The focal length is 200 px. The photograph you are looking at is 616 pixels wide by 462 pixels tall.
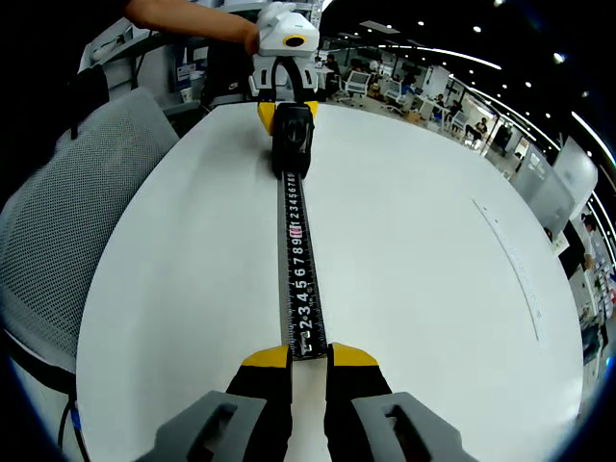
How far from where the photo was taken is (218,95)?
2.605ft

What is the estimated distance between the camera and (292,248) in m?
0.164

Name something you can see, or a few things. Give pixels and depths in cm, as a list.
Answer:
- blade (299, 269): 15.4 cm

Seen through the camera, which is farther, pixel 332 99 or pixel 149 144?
pixel 332 99

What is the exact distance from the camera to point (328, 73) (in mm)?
2605

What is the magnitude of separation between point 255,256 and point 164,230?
0.104 meters

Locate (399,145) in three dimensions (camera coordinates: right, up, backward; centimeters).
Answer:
(19.7, 22.0, -38.2)

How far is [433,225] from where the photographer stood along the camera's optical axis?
8.94 inches

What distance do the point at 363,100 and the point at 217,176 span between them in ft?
14.136

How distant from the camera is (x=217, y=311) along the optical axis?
0.434 feet

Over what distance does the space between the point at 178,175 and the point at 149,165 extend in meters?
0.119

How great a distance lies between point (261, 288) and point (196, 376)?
0.084 m

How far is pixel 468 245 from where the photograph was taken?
21.8cm

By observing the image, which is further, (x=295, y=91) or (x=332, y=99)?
(x=332, y=99)

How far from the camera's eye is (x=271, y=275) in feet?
0.516

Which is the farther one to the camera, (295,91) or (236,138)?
(236,138)

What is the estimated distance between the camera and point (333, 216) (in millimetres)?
207

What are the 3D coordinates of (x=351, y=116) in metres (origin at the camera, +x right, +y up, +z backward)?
(0.110, 0.344, -0.461)
